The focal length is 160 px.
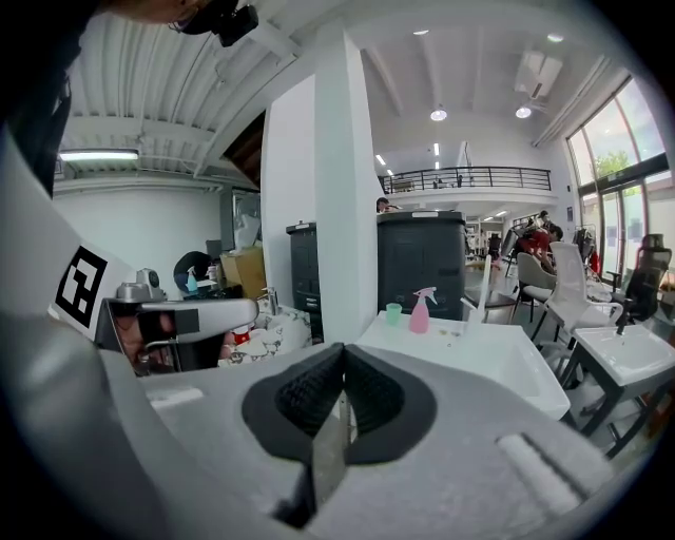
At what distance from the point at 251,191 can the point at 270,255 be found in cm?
123.6

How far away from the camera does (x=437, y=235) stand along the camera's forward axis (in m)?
0.756

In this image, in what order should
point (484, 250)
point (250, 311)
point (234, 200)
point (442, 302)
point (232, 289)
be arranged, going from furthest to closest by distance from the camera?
point (484, 250)
point (234, 200)
point (232, 289)
point (442, 302)
point (250, 311)

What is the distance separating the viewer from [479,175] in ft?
13.056

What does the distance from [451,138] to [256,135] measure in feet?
19.600

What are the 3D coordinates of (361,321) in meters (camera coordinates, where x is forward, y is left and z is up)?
(0.688, -0.090, -0.244)

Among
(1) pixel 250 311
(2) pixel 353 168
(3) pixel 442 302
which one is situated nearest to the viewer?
(1) pixel 250 311

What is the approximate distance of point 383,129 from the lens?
4.553 m

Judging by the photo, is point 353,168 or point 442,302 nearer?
point 353,168

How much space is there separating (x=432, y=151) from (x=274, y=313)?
6.865 meters

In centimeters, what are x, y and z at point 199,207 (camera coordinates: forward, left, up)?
(269.6, 309.9, 130.5)

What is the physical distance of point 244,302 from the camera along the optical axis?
12.7cm

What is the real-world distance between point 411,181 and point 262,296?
18.726 ft

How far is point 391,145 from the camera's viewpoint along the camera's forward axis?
483.1cm

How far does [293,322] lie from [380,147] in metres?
6.573

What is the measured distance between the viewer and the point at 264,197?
1245mm

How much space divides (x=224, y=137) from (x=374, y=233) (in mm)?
2317

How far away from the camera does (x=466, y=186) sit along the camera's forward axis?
13.974 ft

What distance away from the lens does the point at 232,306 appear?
118mm

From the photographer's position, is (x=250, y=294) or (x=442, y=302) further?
(x=250, y=294)

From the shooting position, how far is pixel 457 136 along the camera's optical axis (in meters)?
3.728

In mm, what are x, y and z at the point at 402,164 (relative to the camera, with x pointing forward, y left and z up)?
(5239, -2328, 3915)
